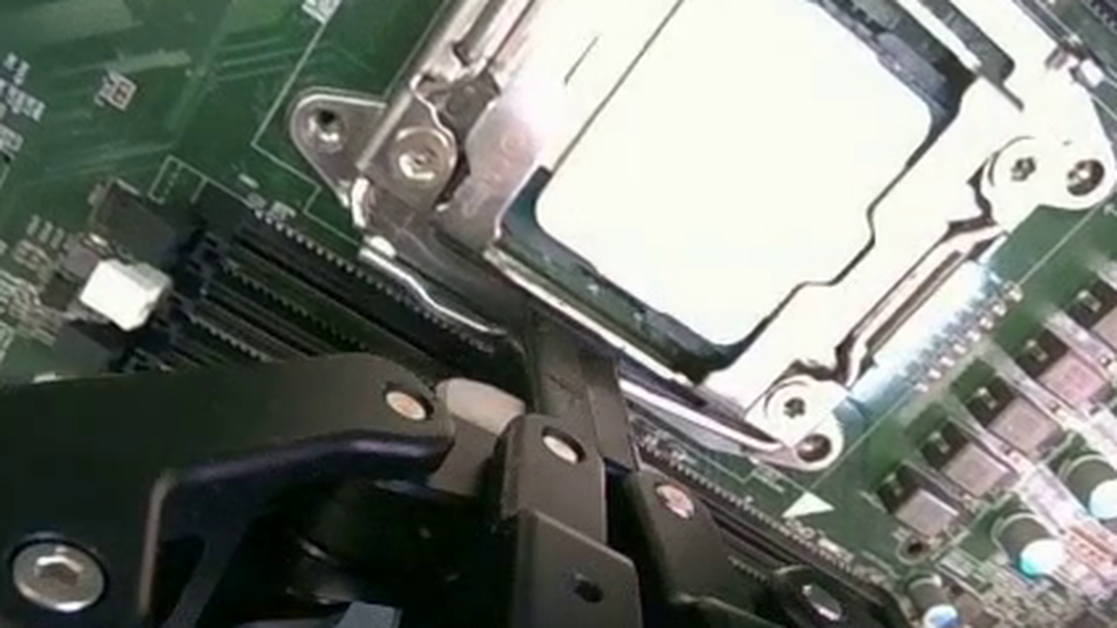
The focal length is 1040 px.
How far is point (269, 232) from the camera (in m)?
0.149
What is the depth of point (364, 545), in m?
0.109
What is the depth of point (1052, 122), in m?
0.146
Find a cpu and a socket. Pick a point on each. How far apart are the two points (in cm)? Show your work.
Cpu: pixel (739, 135), depth ≈ 13.9 cm
Socket: pixel (424, 145), depth ≈ 14.1 cm
Offset in the image plane ≈ 4.2 cm
Depth offset = 14.1 - 13.9 = 0.2 cm
Total distance = √(offset in the image plane² + depth offset²) = √(4.2² + 0.2²) = 4.2 cm
